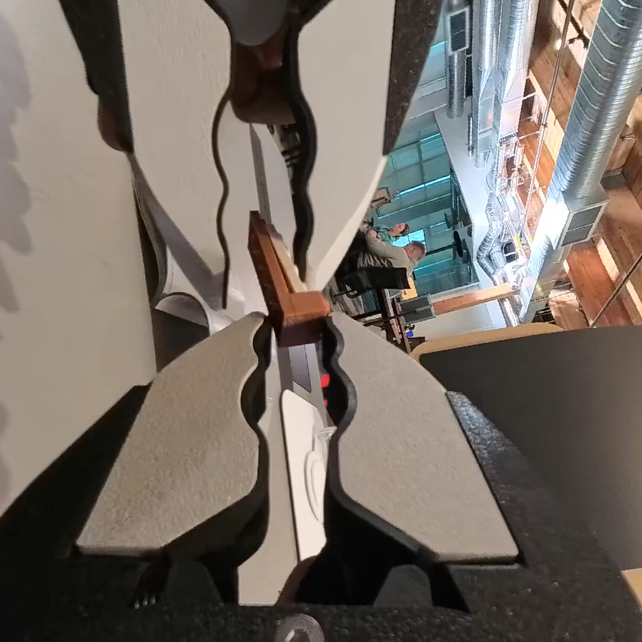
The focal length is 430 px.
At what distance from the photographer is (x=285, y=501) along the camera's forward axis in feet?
1.41

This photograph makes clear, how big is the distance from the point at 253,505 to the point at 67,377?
0.18m

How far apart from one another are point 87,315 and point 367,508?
220mm

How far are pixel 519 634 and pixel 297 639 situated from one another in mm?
29

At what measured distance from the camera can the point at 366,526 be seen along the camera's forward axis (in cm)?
6.7

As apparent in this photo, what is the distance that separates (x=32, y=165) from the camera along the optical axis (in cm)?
22.6

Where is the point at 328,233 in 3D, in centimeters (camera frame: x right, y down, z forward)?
(0.2, -2.8, 13.8)

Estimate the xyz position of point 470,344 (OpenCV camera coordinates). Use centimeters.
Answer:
(20.1, 3.3, 59.8)

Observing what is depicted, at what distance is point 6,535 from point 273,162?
801mm

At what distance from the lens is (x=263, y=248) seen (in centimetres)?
13.6

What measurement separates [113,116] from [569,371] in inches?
24.30

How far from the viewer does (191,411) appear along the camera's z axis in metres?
0.09

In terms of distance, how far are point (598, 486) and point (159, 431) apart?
0.59 metres

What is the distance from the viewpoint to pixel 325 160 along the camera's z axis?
0.13 metres

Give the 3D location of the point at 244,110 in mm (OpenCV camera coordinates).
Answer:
(-30, -79, 164)

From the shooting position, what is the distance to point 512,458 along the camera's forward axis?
0.08 m

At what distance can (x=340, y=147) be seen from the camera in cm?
12.9

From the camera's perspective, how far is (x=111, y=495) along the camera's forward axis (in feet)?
0.22
